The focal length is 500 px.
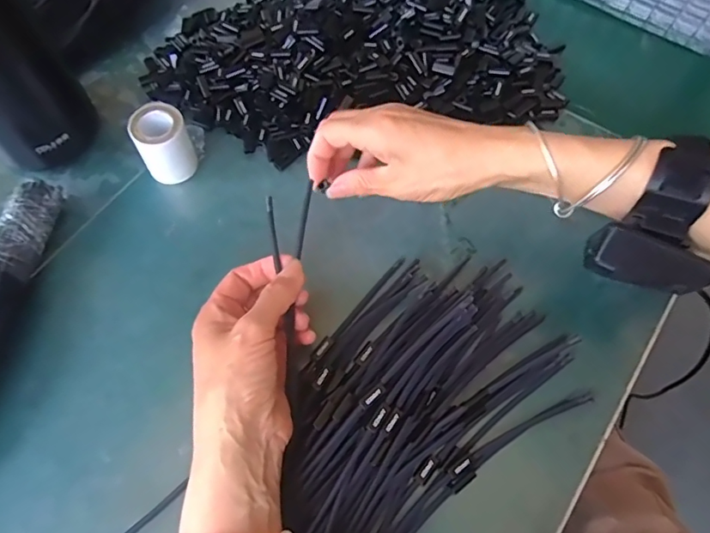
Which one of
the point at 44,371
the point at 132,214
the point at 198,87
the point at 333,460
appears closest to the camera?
the point at 333,460

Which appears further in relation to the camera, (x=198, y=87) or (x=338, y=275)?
(x=198, y=87)

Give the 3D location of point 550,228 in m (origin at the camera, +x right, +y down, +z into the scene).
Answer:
(0.158, -0.030, 0.417)

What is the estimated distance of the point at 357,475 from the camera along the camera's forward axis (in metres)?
0.302

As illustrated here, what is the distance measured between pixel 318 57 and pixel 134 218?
0.697 feet

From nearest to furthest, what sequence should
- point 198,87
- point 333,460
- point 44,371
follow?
point 333,460 < point 44,371 < point 198,87

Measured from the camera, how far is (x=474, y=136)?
12.93 inches

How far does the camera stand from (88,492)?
31.5cm

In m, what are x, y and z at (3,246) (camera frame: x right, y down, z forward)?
(-0.256, -0.014, 0.357)

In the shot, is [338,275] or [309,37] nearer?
[338,275]

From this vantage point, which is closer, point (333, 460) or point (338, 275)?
point (333, 460)

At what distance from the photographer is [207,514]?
24.8cm

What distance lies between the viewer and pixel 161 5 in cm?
52.9

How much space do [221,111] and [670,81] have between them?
446 millimetres

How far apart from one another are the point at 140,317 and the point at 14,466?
0.412 ft

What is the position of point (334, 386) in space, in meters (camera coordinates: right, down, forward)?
(-0.014, 0.082, 0.339)

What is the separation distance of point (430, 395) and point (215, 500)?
15.2 centimetres

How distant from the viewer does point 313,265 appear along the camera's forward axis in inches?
15.76

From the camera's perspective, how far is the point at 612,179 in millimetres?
324

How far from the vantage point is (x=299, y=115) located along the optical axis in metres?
0.440

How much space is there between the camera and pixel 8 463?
0.318 meters

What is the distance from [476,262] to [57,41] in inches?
16.69

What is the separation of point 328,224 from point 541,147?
0.173m
